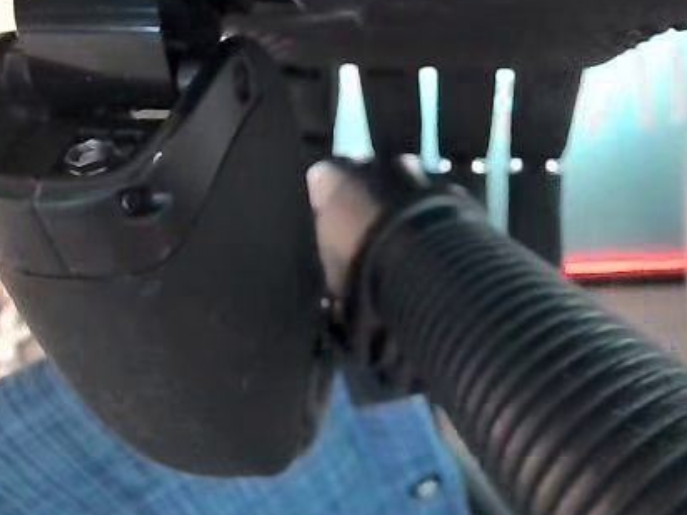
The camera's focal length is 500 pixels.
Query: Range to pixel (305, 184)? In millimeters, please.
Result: About 75 mm
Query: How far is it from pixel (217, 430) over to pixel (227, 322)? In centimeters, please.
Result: About 2.0 cm
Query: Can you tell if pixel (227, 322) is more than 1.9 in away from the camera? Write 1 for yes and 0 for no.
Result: 1
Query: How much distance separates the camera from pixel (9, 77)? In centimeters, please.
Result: About 6.4 cm
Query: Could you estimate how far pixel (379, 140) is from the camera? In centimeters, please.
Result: About 11.2 cm
